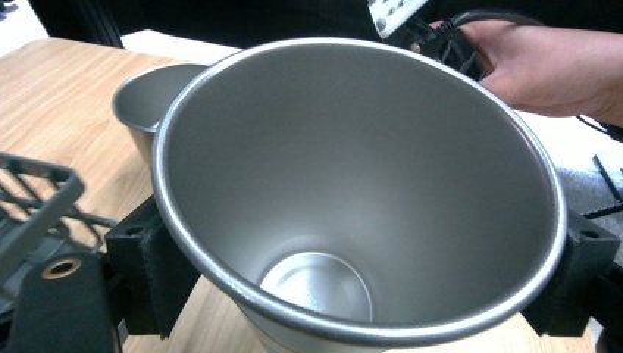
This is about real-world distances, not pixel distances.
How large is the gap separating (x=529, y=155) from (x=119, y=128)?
1.082 feet

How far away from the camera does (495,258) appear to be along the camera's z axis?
3.05 inches

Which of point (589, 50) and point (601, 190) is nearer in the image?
point (589, 50)

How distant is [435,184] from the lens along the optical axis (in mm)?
102

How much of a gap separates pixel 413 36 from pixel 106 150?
0.884 feet

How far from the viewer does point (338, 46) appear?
0.315 ft

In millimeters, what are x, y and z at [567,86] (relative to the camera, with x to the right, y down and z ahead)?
(172, -61, 212)

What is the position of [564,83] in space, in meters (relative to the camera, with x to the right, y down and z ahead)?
(0.169, -0.062, 0.211)

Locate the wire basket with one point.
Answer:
[33, 197]

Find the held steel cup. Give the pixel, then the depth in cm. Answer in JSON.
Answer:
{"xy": [359, 191], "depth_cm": 12.9}

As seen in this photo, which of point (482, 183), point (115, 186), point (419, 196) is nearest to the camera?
point (482, 183)

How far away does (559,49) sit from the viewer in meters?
0.206

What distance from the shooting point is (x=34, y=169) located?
137 millimetres

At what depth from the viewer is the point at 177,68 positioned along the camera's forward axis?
0.230m

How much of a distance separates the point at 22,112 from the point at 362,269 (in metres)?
0.366

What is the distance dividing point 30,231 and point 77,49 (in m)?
0.388

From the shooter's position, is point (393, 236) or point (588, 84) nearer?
point (393, 236)

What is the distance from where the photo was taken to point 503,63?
21.7 cm

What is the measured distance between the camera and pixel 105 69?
0.368m
